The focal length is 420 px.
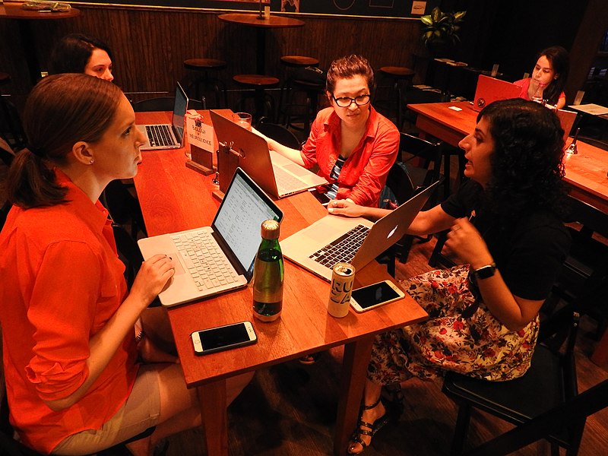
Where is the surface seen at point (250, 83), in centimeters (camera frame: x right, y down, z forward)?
(-56, -149, 432)

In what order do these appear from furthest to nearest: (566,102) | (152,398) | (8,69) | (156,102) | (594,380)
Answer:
(566,102) > (8,69) > (156,102) > (594,380) > (152,398)

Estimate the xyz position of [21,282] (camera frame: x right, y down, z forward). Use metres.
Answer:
(-0.60, 0.12, 0.89)

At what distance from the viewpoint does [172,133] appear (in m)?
2.44

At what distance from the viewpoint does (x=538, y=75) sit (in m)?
3.38

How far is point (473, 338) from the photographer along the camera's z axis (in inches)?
54.3

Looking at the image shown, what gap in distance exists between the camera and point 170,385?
1.19 metres

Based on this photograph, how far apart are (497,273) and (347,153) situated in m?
1.13

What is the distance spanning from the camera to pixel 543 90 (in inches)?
135

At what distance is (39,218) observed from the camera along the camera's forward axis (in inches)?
36.5

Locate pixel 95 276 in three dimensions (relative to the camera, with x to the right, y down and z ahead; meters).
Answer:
(-0.47, 0.11, 0.94)

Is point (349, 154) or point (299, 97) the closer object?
point (349, 154)

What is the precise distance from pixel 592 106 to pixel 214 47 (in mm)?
4217

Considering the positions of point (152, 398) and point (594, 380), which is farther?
point (594, 380)

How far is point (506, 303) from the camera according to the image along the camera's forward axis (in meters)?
1.22

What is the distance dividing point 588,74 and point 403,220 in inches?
202

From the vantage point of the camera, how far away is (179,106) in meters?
2.38

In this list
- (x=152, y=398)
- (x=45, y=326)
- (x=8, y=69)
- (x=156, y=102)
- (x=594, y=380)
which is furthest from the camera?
(x=8, y=69)

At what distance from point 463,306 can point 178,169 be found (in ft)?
4.61

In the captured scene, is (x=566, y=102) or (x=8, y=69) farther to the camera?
(x=566, y=102)

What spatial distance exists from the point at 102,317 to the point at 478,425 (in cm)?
161

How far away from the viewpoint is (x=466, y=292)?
1.51 metres

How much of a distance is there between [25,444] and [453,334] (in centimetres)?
127
